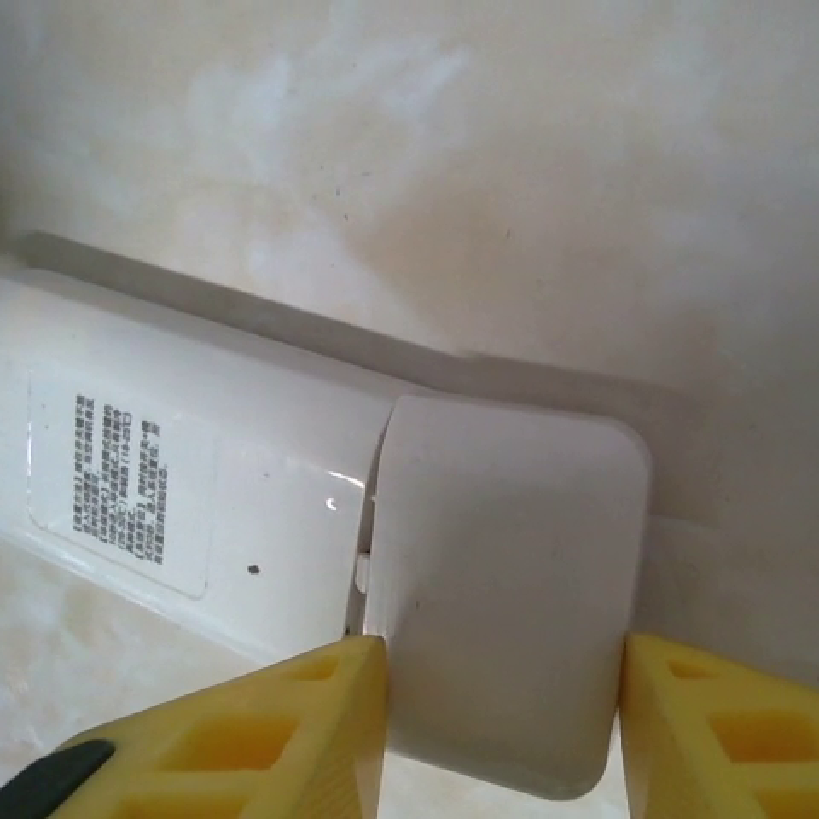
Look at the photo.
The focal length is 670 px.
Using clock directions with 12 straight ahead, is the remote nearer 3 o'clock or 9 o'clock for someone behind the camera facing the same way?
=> 9 o'clock.
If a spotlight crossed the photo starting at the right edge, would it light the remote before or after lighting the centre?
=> After.
